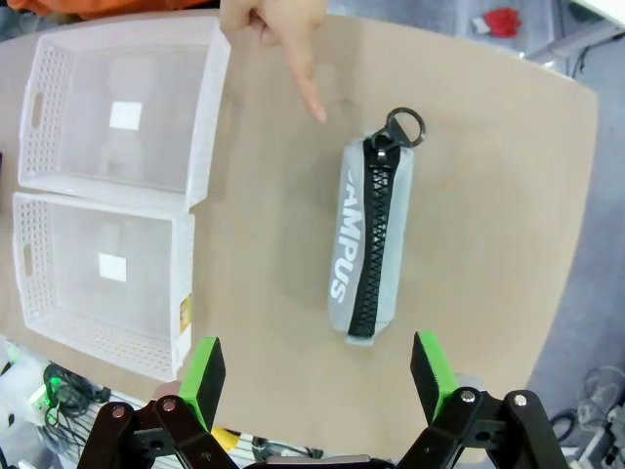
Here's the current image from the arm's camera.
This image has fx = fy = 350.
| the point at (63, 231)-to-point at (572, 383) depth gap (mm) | 903 |
